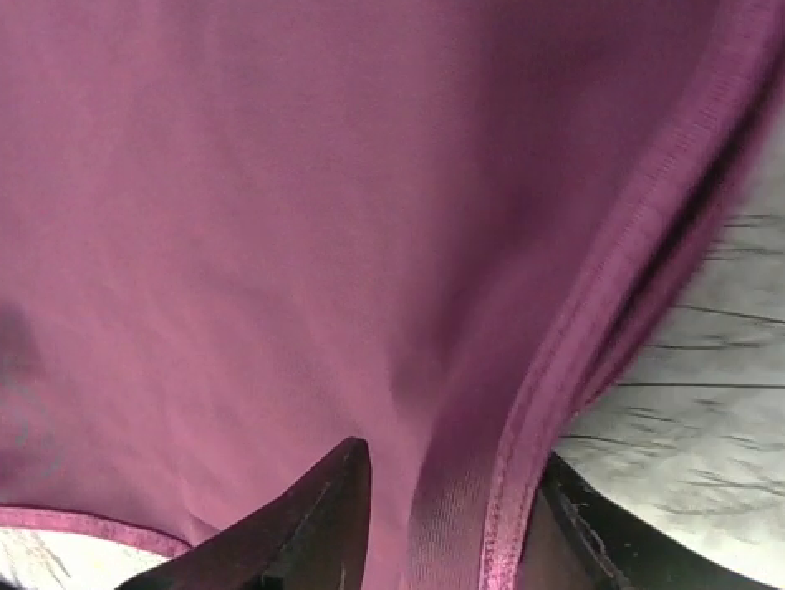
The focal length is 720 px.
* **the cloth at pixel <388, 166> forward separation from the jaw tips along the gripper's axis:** 32 millimetres
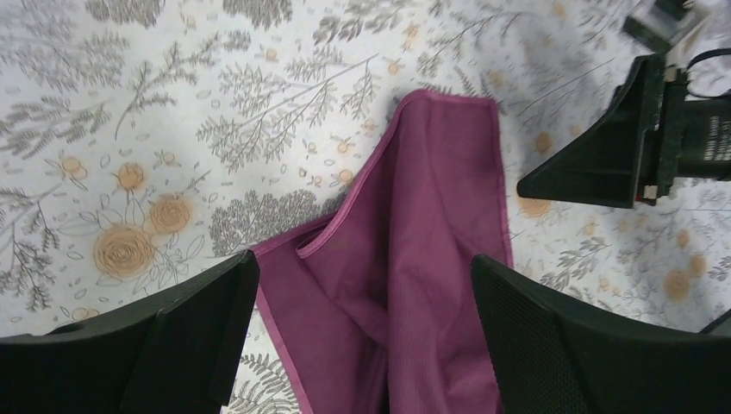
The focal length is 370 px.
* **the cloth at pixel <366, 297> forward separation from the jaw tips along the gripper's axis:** 61 millimetres
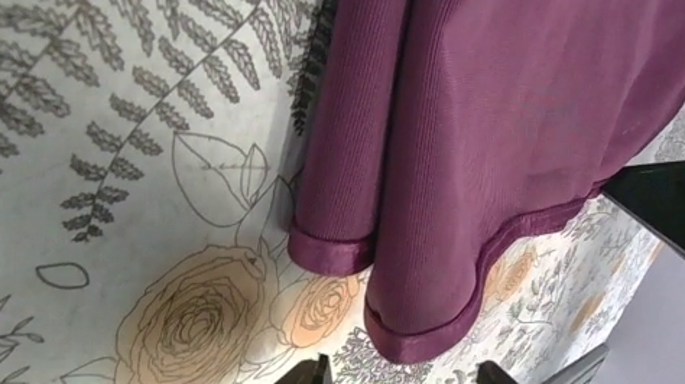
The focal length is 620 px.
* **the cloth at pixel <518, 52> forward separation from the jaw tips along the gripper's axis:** 71 millimetres
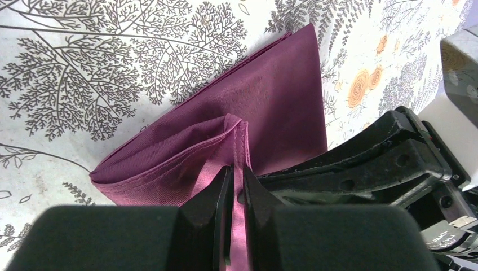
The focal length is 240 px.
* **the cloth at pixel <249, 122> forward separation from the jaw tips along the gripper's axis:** 36 millimetres
